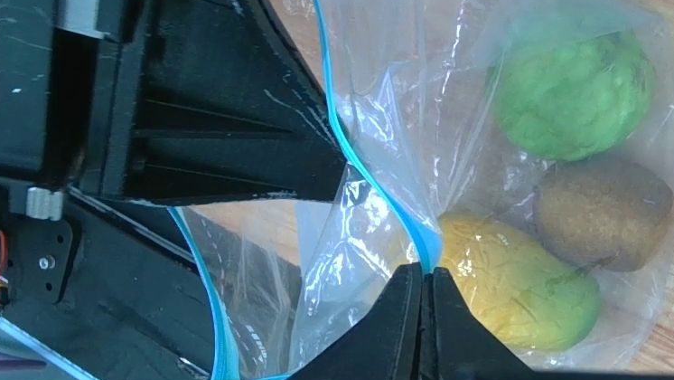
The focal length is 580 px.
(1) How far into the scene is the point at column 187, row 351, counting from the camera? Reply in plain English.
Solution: Looks like 427 millimetres.
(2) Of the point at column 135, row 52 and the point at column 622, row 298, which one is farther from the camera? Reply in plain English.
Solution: Looks like the point at column 622, row 298.
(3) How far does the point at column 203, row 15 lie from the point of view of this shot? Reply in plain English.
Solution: Approximately 151 millimetres.
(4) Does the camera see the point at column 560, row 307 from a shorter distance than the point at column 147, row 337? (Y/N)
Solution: Y.
